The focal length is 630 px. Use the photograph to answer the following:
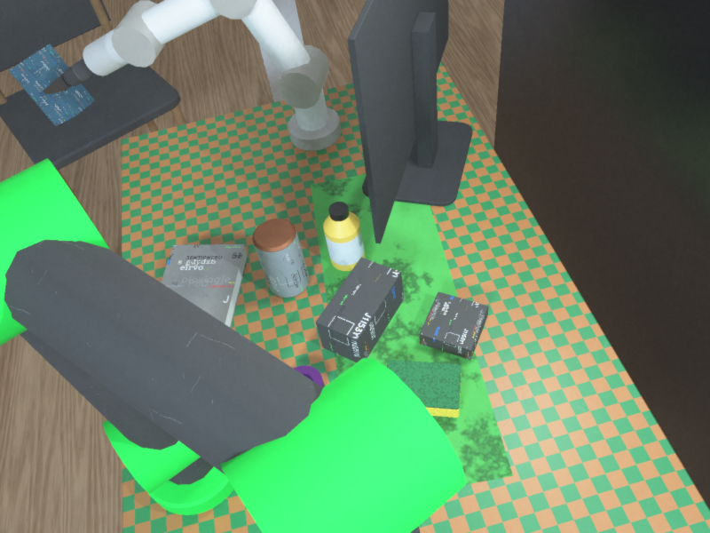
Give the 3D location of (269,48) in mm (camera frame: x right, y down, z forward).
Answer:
(-147, -373, 1081)

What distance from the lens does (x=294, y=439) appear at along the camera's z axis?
0.352 m

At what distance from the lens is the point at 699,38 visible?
75.8 centimetres

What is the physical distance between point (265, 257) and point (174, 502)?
1.152 ft

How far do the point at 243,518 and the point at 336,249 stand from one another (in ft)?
1.343

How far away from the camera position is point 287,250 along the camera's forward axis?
0.923 metres

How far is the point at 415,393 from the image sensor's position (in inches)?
33.24

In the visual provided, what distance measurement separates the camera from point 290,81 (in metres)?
1.110

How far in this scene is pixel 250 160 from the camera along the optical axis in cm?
122.8

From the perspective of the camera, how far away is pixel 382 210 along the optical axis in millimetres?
931

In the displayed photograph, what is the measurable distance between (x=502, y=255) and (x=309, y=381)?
26.64 inches

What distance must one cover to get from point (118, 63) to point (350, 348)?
2.260 ft

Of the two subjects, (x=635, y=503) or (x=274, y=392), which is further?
(x=635, y=503)

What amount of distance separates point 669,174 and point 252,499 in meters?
0.790

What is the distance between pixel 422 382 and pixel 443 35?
698 mm

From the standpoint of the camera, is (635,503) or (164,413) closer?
(164,413)

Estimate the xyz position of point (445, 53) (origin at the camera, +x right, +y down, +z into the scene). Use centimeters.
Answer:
(37.2, -86.8, 257.9)

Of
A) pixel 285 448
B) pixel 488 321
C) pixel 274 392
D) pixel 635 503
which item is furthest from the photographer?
pixel 488 321

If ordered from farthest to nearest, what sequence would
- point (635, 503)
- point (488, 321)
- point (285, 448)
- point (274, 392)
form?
point (488, 321) → point (635, 503) → point (274, 392) → point (285, 448)

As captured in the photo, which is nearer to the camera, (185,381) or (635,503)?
(185,381)

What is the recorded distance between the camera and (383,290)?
90.6cm

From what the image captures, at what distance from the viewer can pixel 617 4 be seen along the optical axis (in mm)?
909

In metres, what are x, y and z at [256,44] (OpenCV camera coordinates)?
(-0.433, -0.977, 2.787)
